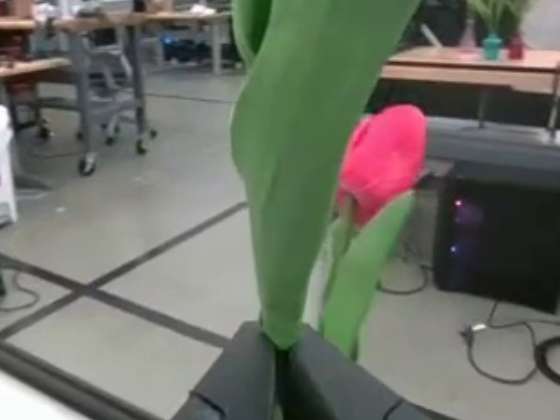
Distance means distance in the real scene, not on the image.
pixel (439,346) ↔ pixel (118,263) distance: 1.43m
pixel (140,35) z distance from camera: 4.23m
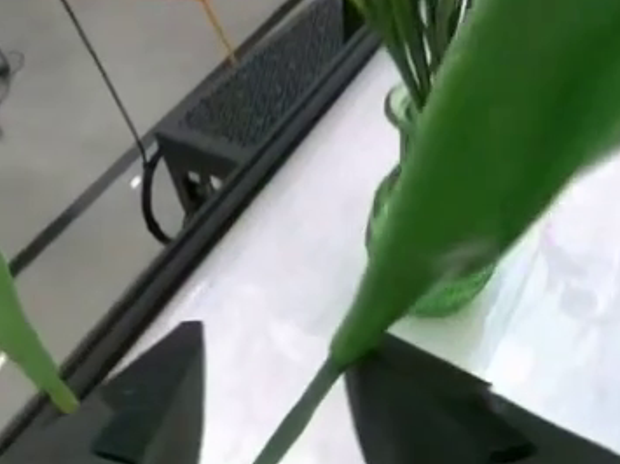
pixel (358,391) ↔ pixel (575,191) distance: 0.37m
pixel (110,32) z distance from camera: 2.75m
